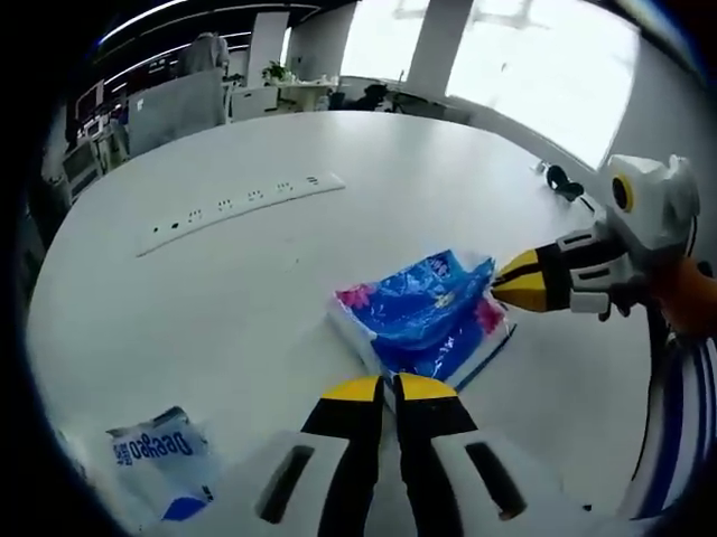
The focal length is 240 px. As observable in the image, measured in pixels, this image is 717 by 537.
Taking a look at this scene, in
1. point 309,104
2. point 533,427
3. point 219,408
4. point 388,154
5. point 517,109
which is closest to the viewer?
point 219,408

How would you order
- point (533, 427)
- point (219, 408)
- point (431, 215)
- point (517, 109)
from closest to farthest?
1. point (219, 408)
2. point (533, 427)
3. point (431, 215)
4. point (517, 109)

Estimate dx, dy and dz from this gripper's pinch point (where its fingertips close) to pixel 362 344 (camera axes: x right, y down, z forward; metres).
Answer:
(-0.009, -0.009, 0.015)

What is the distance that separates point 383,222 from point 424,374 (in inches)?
6.98

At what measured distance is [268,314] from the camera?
6.35 inches

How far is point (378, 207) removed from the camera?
283 mm

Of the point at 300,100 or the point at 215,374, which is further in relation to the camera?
the point at 300,100

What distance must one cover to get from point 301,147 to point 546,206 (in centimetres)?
57.3

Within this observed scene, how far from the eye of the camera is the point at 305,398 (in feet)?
0.420

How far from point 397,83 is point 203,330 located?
3.319m

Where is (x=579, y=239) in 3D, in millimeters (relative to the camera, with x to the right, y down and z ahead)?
(166, -30, 147)

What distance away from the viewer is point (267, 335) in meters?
0.151

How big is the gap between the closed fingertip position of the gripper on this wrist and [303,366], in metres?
0.053

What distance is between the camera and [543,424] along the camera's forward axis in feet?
0.434

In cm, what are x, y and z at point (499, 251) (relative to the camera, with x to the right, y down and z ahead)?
(15.0, -3.1, 27.6)

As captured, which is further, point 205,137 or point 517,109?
point 517,109

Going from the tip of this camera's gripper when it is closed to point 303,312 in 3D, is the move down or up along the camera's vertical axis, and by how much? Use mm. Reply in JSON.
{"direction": "up", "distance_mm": 22}

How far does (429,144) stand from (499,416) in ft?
2.014

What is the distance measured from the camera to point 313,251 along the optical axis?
0.214 m

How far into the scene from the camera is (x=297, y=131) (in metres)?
0.472

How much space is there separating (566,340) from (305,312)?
266mm

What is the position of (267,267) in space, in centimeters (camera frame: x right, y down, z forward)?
(-10.0, -0.6, 19.0)

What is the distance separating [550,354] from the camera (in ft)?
0.597

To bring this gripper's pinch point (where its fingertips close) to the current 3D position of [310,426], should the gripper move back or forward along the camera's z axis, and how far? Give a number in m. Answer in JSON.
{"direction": "back", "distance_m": 0.057}

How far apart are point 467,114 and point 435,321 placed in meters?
2.486

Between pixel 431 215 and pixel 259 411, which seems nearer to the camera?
pixel 259 411

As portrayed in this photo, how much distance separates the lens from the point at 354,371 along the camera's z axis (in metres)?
0.147
